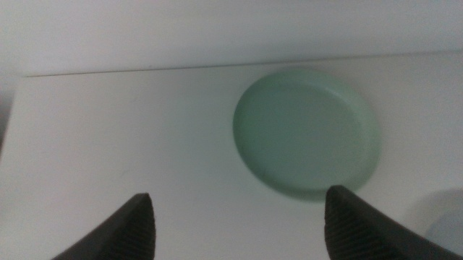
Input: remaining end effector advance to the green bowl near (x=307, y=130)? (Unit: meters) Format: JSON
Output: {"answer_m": 0.308}
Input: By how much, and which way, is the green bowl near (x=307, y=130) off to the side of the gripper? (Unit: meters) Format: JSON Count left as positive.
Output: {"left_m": -0.099}
